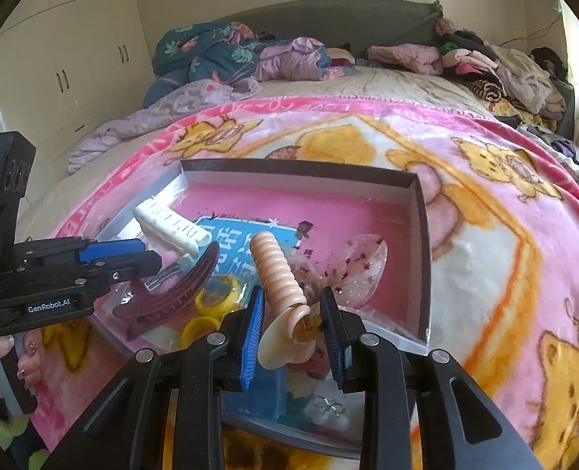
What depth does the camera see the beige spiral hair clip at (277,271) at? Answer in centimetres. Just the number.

12.1

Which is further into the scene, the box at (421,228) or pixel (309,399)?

box at (421,228)

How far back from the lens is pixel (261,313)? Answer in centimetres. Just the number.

10.9

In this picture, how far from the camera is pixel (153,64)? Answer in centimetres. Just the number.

96.3

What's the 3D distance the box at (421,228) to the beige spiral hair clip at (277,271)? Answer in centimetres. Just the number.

11.7

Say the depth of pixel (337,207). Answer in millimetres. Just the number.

236

